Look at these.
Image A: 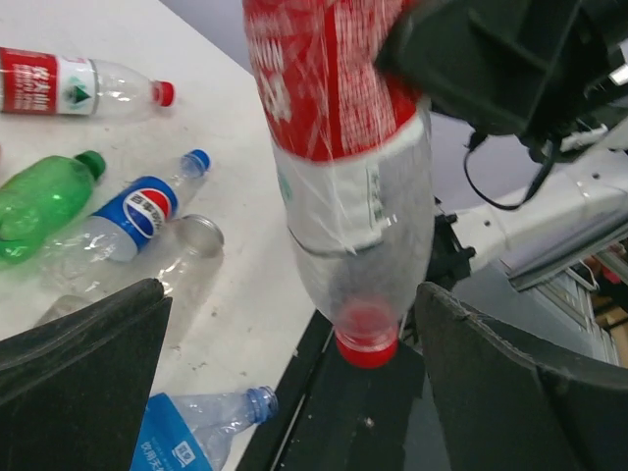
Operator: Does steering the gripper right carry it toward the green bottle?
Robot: no
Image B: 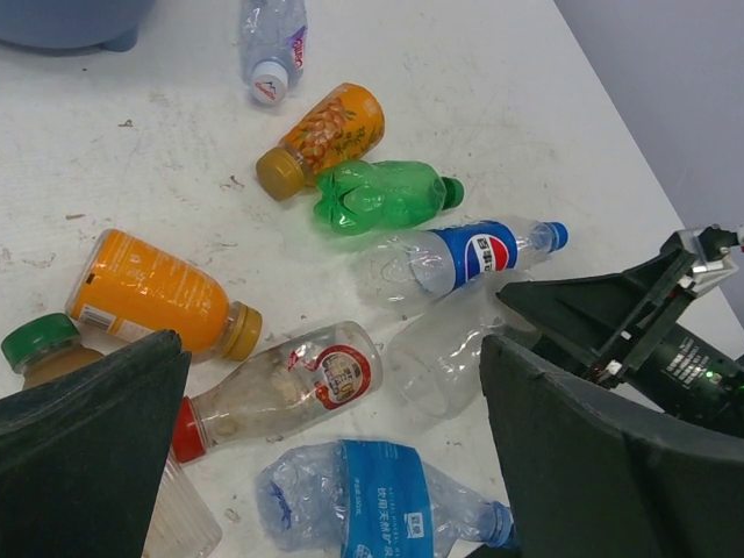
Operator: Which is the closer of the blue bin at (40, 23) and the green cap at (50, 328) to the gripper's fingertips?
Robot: the green cap
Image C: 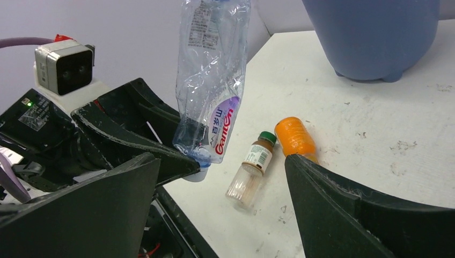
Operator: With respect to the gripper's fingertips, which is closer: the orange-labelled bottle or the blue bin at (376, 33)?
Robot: the orange-labelled bottle
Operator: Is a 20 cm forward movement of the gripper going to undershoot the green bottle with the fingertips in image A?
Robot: no
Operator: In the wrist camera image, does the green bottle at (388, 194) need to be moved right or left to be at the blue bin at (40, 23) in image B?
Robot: left
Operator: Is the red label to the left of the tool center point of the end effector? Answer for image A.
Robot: yes
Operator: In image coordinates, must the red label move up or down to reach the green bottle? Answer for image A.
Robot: down
